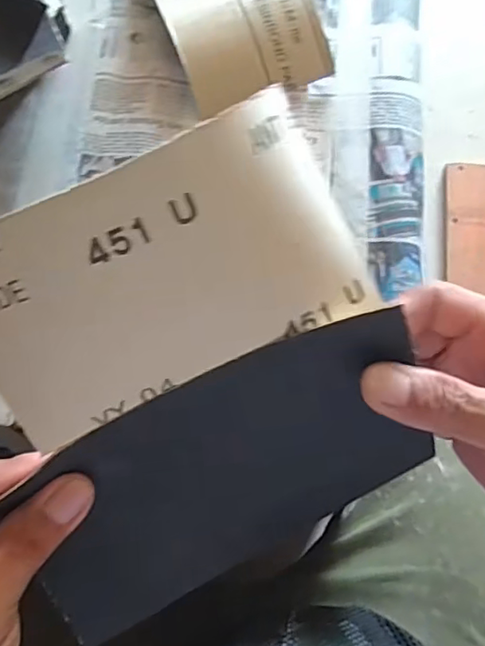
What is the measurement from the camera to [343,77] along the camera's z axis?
1.385 ft

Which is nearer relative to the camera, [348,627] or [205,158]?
[205,158]

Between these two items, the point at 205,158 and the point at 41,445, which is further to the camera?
the point at 41,445

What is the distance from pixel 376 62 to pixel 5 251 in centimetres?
33.5

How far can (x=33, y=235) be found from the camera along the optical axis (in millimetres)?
193

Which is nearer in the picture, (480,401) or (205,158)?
(205,158)

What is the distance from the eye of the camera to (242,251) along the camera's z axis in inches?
8.56

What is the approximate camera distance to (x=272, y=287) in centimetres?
22.9

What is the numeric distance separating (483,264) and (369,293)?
0.68 metres

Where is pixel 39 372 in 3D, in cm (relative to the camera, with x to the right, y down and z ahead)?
(-7.6, 1.9, 21.4)

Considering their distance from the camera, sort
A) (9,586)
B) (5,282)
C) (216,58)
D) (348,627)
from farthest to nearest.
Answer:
(216,58), (348,627), (9,586), (5,282)

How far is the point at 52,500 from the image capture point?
238 millimetres

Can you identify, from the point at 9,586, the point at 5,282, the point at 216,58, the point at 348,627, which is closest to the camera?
the point at 5,282

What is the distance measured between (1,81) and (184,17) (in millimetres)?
143

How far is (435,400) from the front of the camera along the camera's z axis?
22.9 cm

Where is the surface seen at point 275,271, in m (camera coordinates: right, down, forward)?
(0.013, -0.020, 0.227)

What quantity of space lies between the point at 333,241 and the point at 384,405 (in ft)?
0.23

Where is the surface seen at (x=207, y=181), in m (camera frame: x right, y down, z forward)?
(-0.012, -0.050, 0.204)

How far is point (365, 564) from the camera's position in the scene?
48.8 centimetres

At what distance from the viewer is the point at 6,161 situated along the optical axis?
412 millimetres

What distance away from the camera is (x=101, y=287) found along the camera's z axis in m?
0.21

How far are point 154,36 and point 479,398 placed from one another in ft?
1.19

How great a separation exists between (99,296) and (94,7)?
0.35 meters
